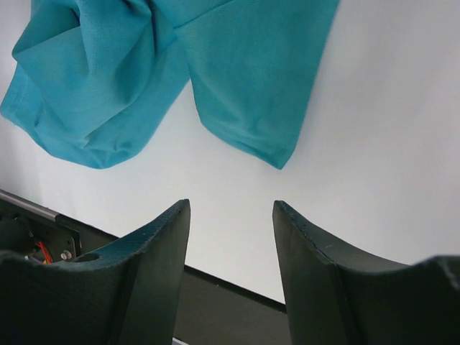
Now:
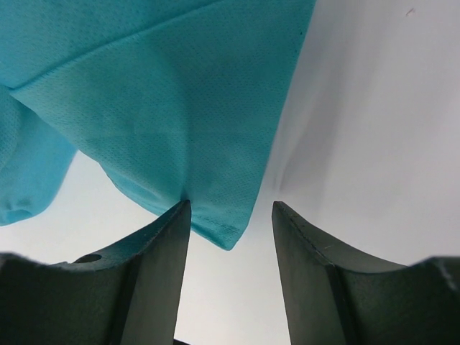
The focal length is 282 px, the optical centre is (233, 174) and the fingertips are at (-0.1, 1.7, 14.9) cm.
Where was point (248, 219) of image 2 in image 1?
[296, 141]
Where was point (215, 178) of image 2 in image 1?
[275, 105]
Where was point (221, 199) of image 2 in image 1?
[278, 124]
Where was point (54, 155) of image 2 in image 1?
[158, 104]
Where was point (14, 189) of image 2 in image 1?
[123, 132]
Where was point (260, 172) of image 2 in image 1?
[305, 101]
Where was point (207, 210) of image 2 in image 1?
[266, 135]
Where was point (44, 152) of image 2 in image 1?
[151, 102]
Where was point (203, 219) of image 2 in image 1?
[263, 144]
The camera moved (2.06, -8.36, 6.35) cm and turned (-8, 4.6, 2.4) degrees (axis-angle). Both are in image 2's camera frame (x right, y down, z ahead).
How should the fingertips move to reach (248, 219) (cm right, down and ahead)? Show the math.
Same point in image 1: (296, 141)
Lens distortion: small
With the camera's turn undone = (296, 141) rotated by (8, -4.6, -2.4) degrees = (272, 99)
Parallax in y = 99 − 219 = -120 px
Pixels from centre = 99 − 174 = -75 px
Depth = (focal length × move down − pixels from centre × move ahead) / parallax = (282 × (-8.36) − (-75) × 6.35) / (-120) = (-2357.52 − (-476.25)) / (-120) = -1881.27 / (-120) = 15.7 cm
Right of the camera = (x − centre x) × depth / focal length = (248 − 233) × 15.7 / 282 = 0.8 cm
Down from the camera = (y − centre y) × depth / focal length = (219 − 174) × 15.7 / 282 = 2.5 cm
Offset = (right, down, depth) − fingertips = (0.8, 2.5, 15.7) − (-0.1, 1.7, 14.9) = (0.9, 0.8, 0.8) cm
Would the fingertips close on that exact spot? maybe
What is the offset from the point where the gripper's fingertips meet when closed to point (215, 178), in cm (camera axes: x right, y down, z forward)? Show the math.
Same point in image 1: (275, 105)
Lens distortion: small
With the camera's turn undone = (275, 105) rotated by (8, -4.6, -2.4) degrees = (250, 61)
Parallax in y = 61 − 178 = -117 px
Pixels from centre = 61 − 174 = -113 px
Depth = (focal length × move down − pixels from centre × move ahead) / parallax = (282 × (-8.36) − (-113) × 6.35) / (-117) = (-2357.52 − (-717.55)) / (-117) = -1639.97 / (-117) = 14.0 cm
Right of the camera = (x − centre x) × depth / focal length = (215 − 233) × 14.0 / 282 = -0.9 cm
Down from the camera = (y − centre y) × depth / focal length = (178 − 174) × 14.0 / 282 = 0.2 cm
Offset = (right, down, depth) − fingertips = (-0.9, 0.2, 14.0) − (-0.1, 1.7, 14.9) = (-0.8, -1.5, -0.9) cm
Would the fingertips close on that exact spot? maybe
